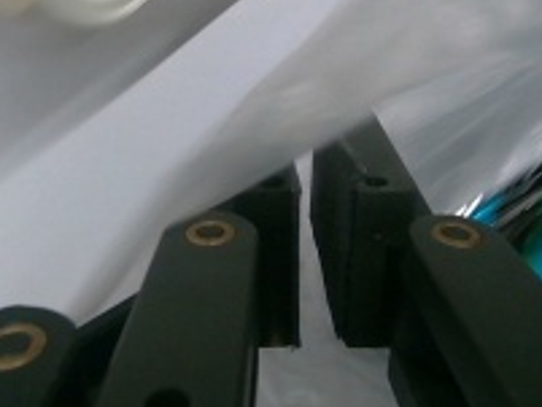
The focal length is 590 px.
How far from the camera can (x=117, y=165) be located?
0.146 meters

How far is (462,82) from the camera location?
14.0 cm

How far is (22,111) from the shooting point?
0.148 metres

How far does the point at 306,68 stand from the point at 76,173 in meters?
0.064

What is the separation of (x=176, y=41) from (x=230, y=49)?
1.5 centimetres

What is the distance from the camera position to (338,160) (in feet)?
0.296

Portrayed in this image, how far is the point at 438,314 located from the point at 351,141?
0.119 feet

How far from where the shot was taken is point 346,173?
0.278 feet

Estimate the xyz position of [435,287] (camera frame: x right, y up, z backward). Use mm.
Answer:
(18, -9, -65)

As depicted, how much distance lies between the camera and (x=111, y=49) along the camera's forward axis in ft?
0.498

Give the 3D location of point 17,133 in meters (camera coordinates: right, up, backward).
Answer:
(-0.065, 0.018, -0.147)

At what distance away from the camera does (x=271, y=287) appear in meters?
0.084

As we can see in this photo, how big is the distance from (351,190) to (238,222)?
16 mm

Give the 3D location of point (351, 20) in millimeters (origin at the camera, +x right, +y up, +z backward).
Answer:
(21, 48, -149)

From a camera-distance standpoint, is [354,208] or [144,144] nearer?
[354,208]

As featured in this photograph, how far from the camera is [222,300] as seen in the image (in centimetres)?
6.5

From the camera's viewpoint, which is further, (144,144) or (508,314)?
(144,144)

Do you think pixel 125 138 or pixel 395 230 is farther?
pixel 125 138

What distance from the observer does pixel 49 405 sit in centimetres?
5.4

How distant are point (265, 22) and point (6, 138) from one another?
2.89 inches

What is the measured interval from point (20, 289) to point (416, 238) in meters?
0.104
